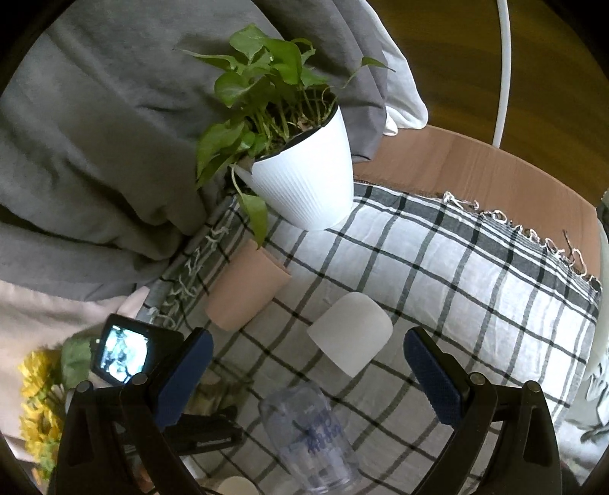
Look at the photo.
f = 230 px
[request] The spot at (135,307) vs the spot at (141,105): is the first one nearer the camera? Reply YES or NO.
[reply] NO.
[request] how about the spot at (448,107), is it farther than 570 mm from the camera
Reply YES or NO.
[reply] NO.
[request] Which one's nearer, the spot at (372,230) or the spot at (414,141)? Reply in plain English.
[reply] Of the spot at (414,141) and the spot at (372,230), the one nearer the lens is the spot at (372,230).
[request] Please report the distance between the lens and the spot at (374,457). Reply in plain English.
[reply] From the look of it, the spot at (374,457) is 179 mm from the camera.
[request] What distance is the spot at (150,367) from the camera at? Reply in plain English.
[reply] Looking through the camera, the spot at (150,367) is about 128 mm away.
